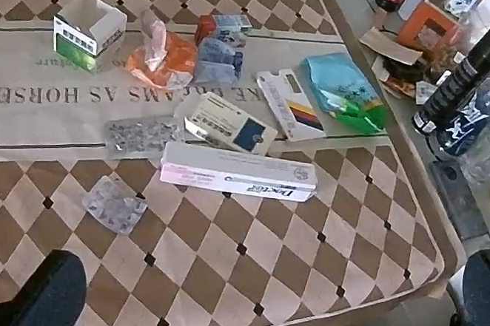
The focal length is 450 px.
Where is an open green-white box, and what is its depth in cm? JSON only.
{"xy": [88, 33], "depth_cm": 59.8}
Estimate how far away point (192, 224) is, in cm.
57.1
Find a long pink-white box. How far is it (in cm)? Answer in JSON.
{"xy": [237, 174], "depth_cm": 59.7}
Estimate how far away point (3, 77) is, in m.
0.59
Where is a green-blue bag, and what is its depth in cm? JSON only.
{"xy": [342, 89], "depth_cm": 80.5}
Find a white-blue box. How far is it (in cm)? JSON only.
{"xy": [231, 124], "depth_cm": 68.5}
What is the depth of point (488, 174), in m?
0.81
